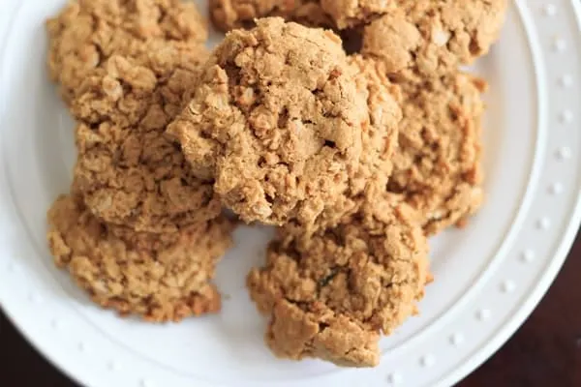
Work out how far the cookie seen at (275, 123) is from the camera's viewpoint. Measure in m. Tell me briefly. -> About 0.365 m.
Are the camera and pixel (504, 53) more than 0.9 m apart? -> nope
Work out whether pixel (259, 190) or pixel (7, 68) is the more distant one. Answer in a sentence. -> Pixel (7, 68) is deeper.
